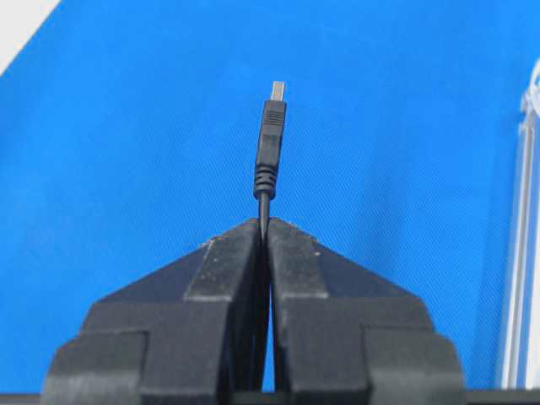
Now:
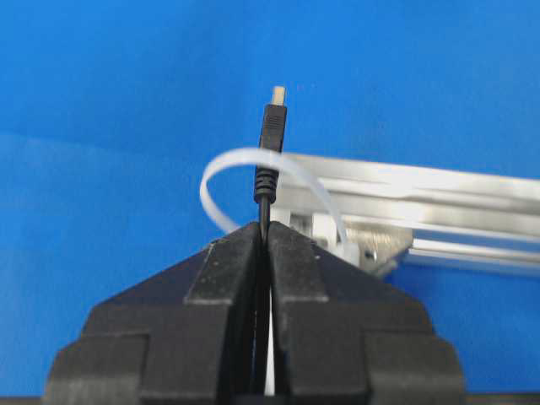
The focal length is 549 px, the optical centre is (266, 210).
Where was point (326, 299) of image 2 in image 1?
on the gripper
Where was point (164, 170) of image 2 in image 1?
[436, 59]
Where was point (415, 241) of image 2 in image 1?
out of view
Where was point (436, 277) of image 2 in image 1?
out of view
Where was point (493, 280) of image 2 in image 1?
out of view
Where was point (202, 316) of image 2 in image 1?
on the gripper
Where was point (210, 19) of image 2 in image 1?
out of view
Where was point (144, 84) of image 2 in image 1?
out of view
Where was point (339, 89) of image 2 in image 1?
out of view
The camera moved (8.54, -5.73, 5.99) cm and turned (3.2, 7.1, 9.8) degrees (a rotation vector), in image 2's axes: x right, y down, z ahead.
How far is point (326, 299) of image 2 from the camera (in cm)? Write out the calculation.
In image 1: it moves with the camera, so can't triangulate
Depth by eye ≈ 8.5 cm
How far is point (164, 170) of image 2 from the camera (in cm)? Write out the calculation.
In image 1: (436, 59)
Lens distortion: small
Corrected for the turn = (436, 59) rotated by (-3.2, -7.1, -9.8) degrees = (338, 75)
Parallax in x = 338 − 164 = 174 px
Pixels from centre = 338 − 266 = 72 px
Depth = (focal length × move right − pixels from centre × move ahead) ÷ parallax = (549 × 8.54 − 72 × 5.99) ÷ 174 = (4688.46 − 431.28) ÷ 174 = 4257.18 ÷ 174 = 24.5 cm
